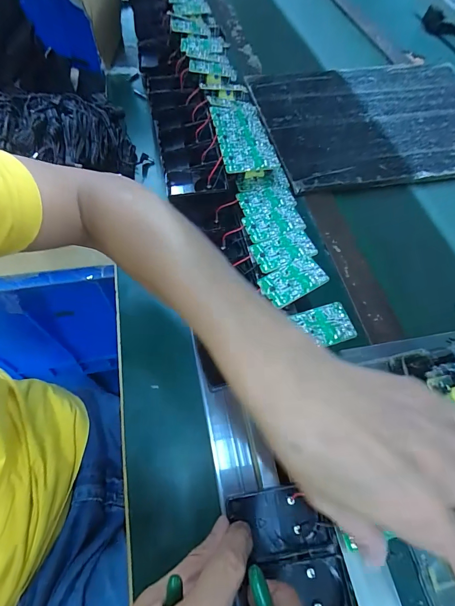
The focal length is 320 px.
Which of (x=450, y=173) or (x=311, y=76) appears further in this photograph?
(x=311, y=76)

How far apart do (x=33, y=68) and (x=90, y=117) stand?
46.9 centimetres

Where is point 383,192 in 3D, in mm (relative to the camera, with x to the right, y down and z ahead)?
(254, -180, 525)

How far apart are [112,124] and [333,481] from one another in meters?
0.54

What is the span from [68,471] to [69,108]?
0.50 m

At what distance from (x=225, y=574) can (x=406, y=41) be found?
1224 millimetres

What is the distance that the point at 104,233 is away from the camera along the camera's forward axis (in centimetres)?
25.8

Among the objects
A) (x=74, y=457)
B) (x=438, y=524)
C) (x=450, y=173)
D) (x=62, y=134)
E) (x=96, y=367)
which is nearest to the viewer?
(x=438, y=524)

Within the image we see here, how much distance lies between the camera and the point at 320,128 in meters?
0.58

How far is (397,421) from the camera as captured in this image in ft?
0.55

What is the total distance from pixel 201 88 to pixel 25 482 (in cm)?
53.6

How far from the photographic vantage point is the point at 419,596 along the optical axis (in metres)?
0.27

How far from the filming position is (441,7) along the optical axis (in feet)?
2.66

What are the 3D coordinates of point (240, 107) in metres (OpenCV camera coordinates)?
(0.017, -0.260, 0.427)

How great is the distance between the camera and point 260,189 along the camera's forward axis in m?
0.38

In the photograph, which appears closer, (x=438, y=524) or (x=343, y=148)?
(x=438, y=524)

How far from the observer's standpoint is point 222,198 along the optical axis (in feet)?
1.23

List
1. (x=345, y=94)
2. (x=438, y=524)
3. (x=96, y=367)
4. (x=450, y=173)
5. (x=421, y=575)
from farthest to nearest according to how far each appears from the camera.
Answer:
1. (x=96, y=367)
2. (x=345, y=94)
3. (x=450, y=173)
4. (x=421, y=575)
5. (x=438, y=524)

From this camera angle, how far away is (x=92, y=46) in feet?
2.72

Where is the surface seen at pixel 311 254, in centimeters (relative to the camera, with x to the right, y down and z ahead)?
(8.9, -5.1, 33.9)

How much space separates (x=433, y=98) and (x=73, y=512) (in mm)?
922

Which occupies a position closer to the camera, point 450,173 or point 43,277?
point 43,277

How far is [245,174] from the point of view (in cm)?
38.4
